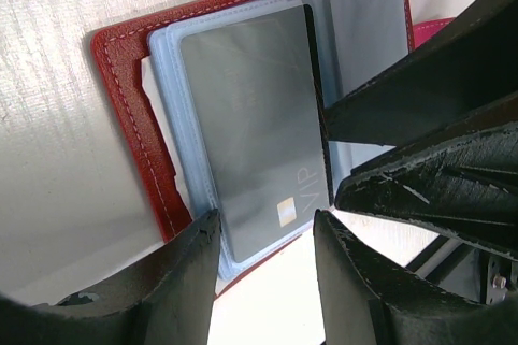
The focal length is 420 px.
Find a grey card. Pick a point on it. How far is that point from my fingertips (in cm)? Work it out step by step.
Where the fingertips would meet: pixel (264, 218), depth ≈ 14.9 cm
Grey card: pixel (248, 69), depth ≈ 14.5 cm
Ahead = object depth − fingertip depth = 14.5 − 14.9 = -0.4 cm
Right of the fingertips ≈ -0.5 cm
Down from the fingertips ≈ -5.2 cm
Distance = √(ahead² + right² + down²) = √((-0.4)² + (-0.5)² + (-5.2)²) = 5.2 cm
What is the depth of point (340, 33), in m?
0.172
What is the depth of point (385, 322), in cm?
6.0
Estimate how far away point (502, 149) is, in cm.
12.3
